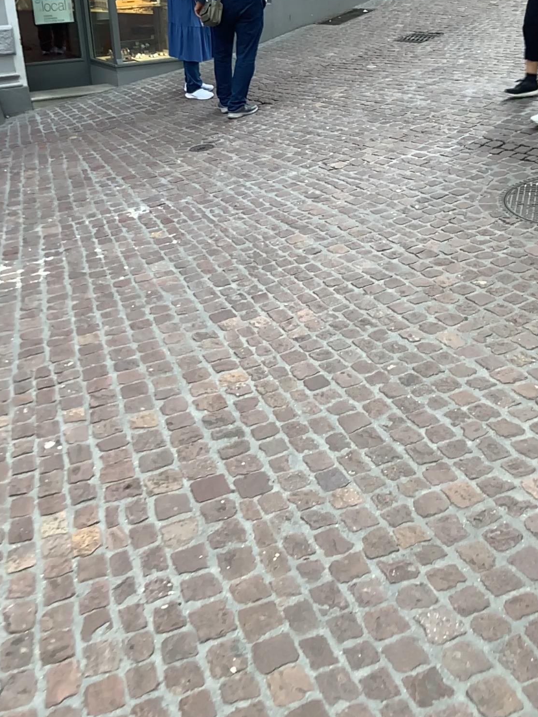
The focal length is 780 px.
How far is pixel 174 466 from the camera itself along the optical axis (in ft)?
7.89

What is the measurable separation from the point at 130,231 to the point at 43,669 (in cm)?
287

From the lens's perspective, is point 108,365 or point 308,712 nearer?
point 308,712

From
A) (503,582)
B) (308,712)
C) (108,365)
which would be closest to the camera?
(308,712)

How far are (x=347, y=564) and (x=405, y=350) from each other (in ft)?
3.53

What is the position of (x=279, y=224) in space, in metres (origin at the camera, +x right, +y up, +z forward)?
(0.05, 0.72, 4.13)

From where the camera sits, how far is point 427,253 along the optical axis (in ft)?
11.8

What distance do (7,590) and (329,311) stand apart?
5.48 feet

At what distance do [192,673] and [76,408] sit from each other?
1230 millimetres

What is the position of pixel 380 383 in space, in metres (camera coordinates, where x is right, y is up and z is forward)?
(0.39, -0.09, 2.69)

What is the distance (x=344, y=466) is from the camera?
7.64 feet

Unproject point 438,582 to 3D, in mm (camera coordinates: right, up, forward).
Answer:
(412, -544, 1911)

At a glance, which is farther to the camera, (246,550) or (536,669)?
(246,550)

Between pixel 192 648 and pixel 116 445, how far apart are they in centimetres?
87

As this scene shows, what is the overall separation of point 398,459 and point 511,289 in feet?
4.02

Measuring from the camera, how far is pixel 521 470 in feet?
7.32

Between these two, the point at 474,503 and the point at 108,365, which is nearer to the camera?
the point at 474,503

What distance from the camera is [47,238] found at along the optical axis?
14.4 ft

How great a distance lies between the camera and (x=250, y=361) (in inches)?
114

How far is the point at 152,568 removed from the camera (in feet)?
6.72

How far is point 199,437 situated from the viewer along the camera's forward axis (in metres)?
2.52

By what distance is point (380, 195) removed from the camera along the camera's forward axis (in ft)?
14.2

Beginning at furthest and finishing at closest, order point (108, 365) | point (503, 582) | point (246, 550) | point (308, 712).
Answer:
point (108, 365), point (246, 550), point (503, 582), point (308, 712)
